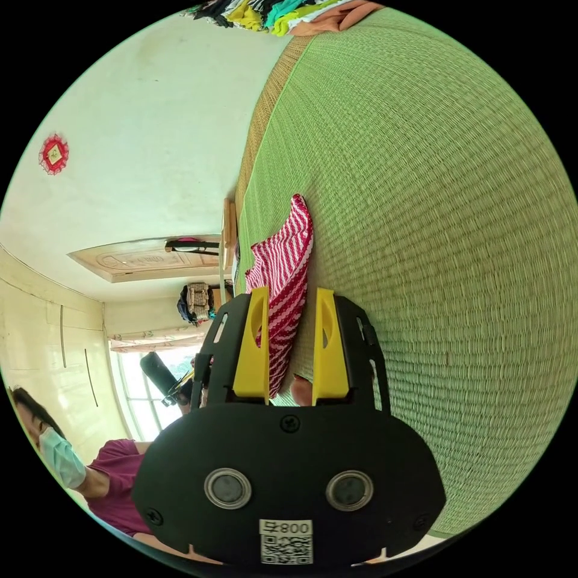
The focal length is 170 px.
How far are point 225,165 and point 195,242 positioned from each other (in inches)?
32.20

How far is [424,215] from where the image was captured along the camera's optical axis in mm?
83

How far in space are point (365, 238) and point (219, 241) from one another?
1494 mm

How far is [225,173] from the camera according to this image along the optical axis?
29.27 inches

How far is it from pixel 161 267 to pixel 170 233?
3.267ft

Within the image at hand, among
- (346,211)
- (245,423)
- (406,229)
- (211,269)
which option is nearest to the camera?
(245,423)

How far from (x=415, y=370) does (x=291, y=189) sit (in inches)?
11.70

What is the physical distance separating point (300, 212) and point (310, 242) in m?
0.046

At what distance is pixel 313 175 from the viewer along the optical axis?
192mm

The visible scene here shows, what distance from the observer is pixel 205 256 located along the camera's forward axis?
1787mm

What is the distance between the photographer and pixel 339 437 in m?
0.040

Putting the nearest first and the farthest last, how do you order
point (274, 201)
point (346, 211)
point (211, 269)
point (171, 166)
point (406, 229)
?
point (406, 229), point (346, 211), point (274, 201), point (171, 166), point (211, 269)

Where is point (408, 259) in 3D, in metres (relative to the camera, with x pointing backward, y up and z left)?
(-0.100, 0.025, -0.081)

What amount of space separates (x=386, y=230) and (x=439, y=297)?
0.063 m

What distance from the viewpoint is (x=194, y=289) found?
2314 mm

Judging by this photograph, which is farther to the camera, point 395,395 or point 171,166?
point 171,166

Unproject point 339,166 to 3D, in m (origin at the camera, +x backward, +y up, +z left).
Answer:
(-0.147, 0.137, -0.051)

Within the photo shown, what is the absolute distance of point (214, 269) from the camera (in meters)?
2.246

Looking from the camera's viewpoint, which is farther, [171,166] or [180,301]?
[180,301]

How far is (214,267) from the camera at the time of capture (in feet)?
7.353

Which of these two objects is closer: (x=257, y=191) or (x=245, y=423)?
(x=245, y=423)

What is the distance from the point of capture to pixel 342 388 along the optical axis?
62mm

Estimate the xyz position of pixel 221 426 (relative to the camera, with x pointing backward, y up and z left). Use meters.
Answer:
(-0.042, -0.043, 0.023)
